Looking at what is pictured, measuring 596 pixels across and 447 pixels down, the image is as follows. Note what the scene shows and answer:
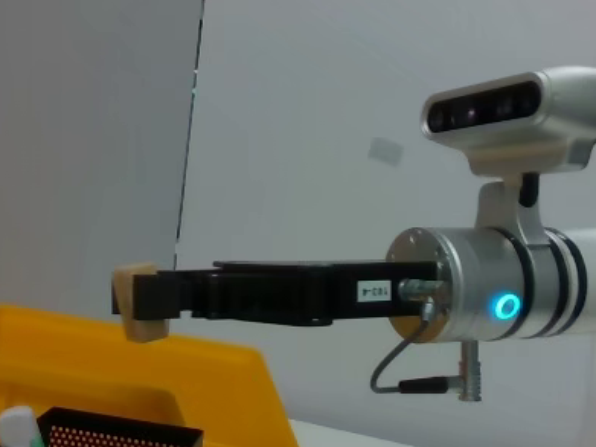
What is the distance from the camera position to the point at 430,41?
0.87 metres

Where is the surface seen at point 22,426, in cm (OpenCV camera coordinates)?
(-10.6, 7.8, 35.0)

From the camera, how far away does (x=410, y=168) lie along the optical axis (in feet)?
2.87

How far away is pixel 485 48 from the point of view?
2.815 feet

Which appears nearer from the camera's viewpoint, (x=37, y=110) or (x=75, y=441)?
(x=75, y=441)

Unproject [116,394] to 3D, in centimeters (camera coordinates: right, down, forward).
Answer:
(-8.5, 8.1, 43.0)

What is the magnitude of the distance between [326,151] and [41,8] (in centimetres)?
31.9

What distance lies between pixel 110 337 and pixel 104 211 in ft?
0.80

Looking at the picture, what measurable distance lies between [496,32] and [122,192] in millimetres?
363

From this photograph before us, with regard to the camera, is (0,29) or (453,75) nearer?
(0,29)

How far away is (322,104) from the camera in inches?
35.37

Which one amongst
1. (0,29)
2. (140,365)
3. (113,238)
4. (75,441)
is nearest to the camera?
(75,441)

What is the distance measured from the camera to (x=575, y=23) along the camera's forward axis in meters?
0.84

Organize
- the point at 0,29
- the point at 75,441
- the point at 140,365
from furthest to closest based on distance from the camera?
the point at 0,29 → the point at 140,365 → the point at 75,441

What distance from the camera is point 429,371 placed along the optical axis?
0.87 m

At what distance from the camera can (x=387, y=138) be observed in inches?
34.70

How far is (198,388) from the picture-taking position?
1.829 ft

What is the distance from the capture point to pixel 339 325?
89.4 cm

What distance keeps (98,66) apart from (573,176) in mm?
421

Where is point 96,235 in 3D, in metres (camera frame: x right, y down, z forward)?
(-0.173, 0.010, 0.790)

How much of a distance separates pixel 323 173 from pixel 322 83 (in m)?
0.09

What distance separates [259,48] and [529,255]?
50.9 cm
